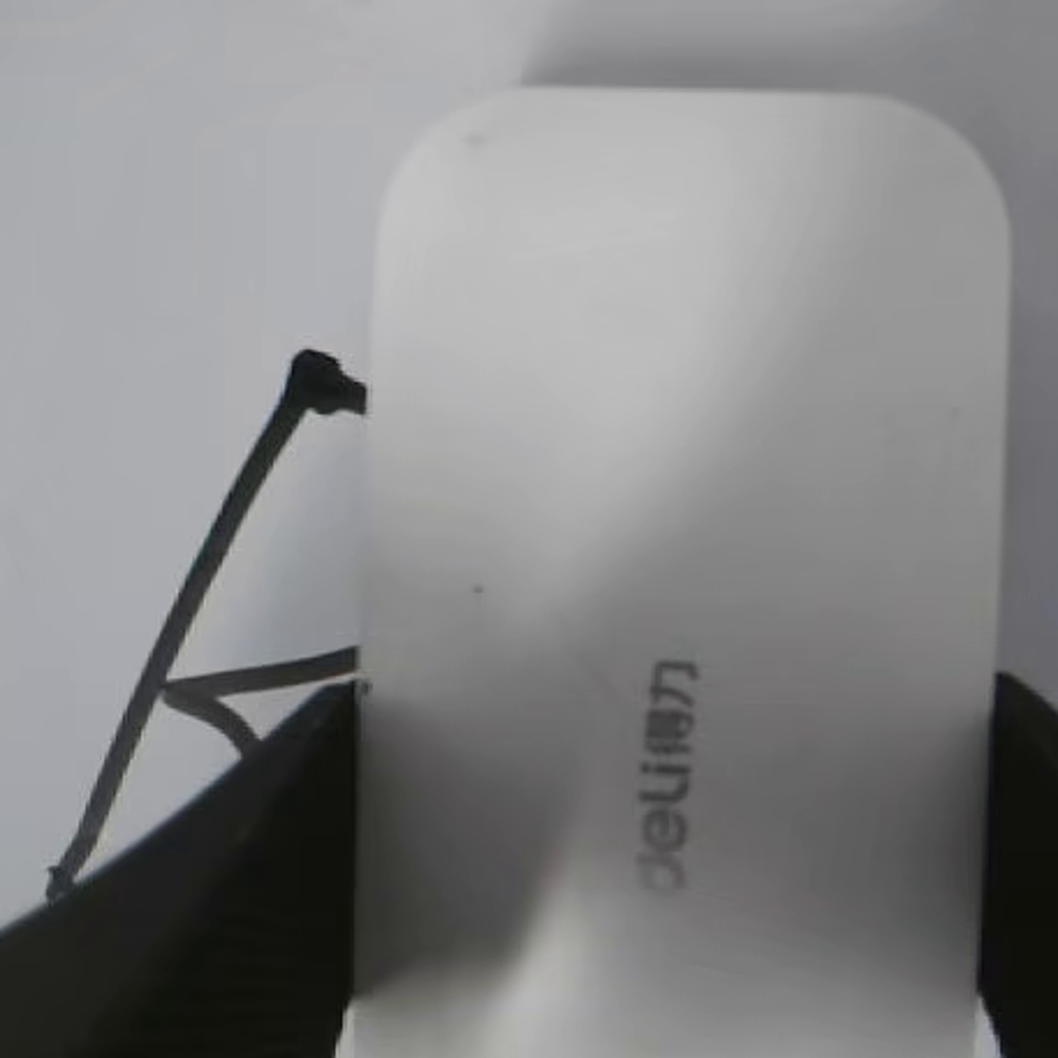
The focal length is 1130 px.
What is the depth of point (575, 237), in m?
0.109
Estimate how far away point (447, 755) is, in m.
0.108
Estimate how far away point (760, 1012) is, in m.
0.108
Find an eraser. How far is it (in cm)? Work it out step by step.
Pixel: (681, 582)
Endpoints: (372, 596), (997, 610)
Span in pixels = √((997 - 372)² + (610 - 596)²) = 625 px
Real span ≈ 5.9 cm
Depth = focal length × real span / span in pixels = 1130 × 5.9 / 625 = 10.7 cm
